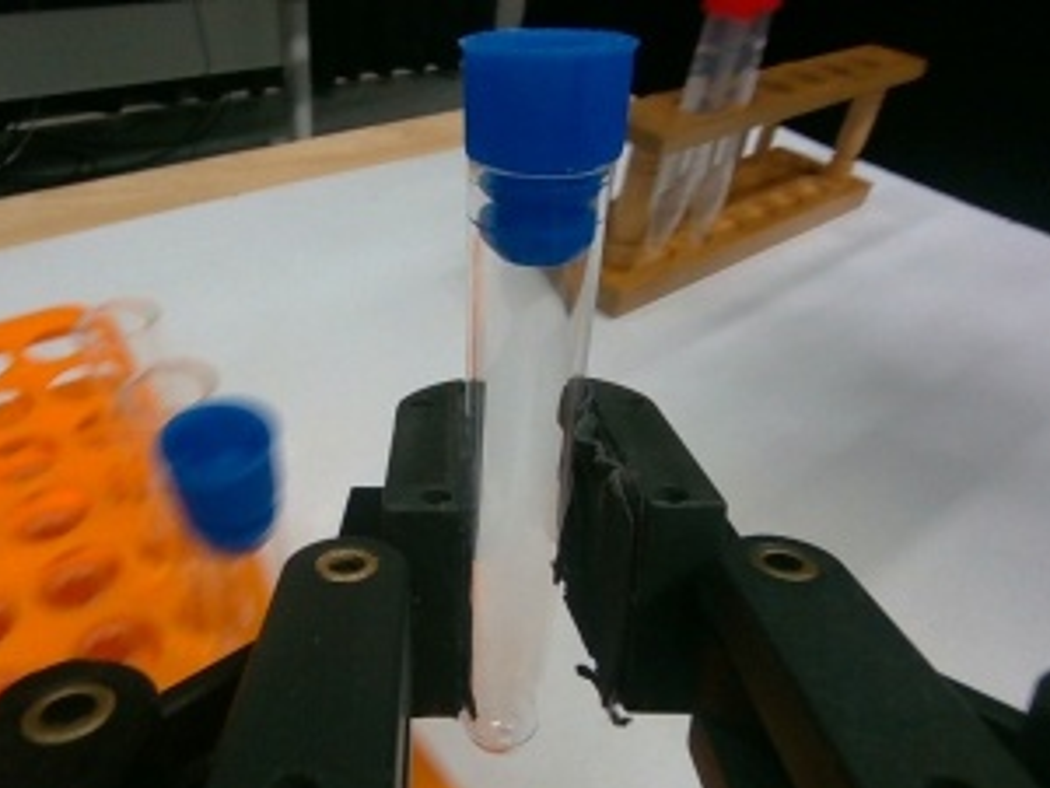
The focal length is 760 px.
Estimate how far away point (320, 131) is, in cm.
208.6
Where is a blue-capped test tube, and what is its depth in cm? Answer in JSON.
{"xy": [547, 78], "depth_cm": 5.6}
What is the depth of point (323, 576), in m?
0.069
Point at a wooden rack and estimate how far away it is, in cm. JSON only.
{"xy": [796, 190], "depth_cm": 44.5}
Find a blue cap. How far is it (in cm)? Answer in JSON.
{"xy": [218, 432], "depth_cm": 10.6}
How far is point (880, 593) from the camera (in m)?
0.242
